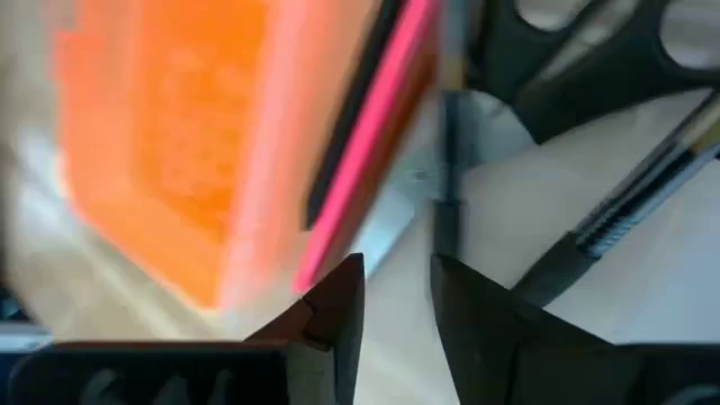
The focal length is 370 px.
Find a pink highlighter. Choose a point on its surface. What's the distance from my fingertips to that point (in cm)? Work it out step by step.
Where the fingertips would meet: at (397, 266), depth ≈ 10.9 cm
Pink highlighter: at (403, 79), depth ≈ 11.7 cm
Forward = object depth − fingertip depth = 11.7 − 10.9 = 0.8 cm
Right of the fingertips ≈ 0.3 cm
Down from the fingertips ≈ -5.9 cm
Distance = √(forward² + right² + down²) = √(0.8² + 0.3² + (-5.9)²) = 6.0 cm
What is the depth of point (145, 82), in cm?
20.0
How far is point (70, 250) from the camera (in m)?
0.31
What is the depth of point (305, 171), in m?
0.15
